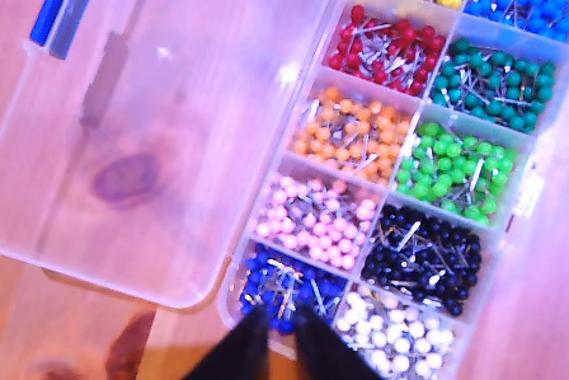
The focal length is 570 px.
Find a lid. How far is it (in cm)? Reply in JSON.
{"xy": [141, 128], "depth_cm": 18.3}
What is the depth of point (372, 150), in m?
0.160
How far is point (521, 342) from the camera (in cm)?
15.8
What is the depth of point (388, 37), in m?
0.166
